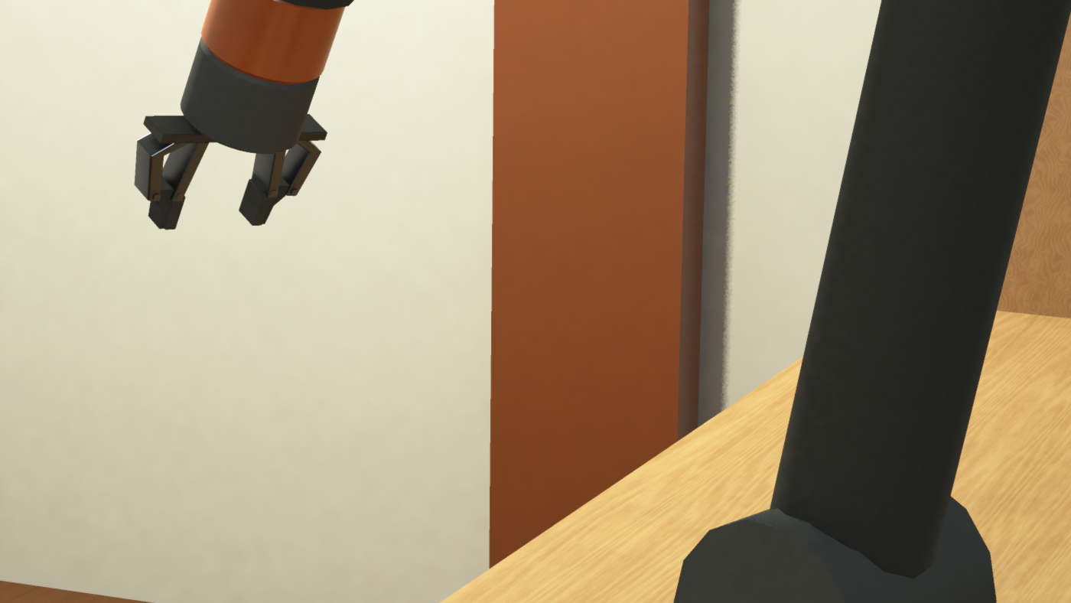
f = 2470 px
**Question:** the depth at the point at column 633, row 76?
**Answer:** 3.59 m

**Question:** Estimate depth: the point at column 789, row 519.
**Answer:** 1.10 m

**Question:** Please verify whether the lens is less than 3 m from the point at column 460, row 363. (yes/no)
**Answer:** no

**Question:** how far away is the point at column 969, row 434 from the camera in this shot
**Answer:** 1.99 m

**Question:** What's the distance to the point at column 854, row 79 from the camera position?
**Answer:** 3.58 m

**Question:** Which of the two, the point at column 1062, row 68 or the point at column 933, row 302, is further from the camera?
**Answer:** the point at column 1062, row 68

